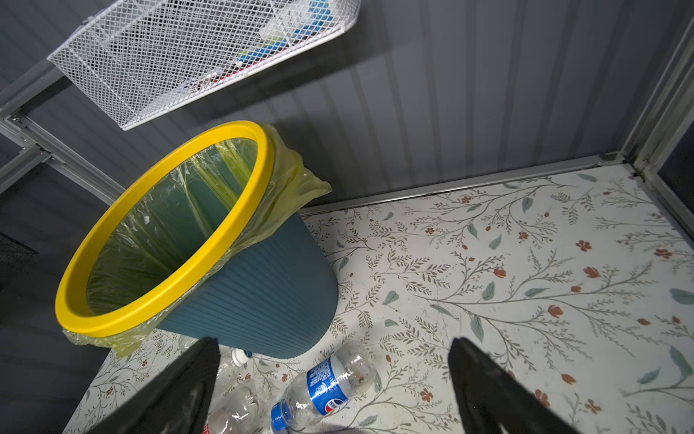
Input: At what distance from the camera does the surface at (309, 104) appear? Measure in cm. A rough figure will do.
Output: Approx. 45cm.
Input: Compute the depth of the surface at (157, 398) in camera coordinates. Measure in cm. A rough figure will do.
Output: Approx. 6cm.
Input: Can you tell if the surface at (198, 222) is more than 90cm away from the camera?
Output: No.
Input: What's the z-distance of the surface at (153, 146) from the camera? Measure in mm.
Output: Approx. 584mm.
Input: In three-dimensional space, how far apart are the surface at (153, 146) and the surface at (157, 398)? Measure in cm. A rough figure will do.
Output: Approx. 68cm.
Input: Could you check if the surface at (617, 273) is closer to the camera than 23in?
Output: Yes.
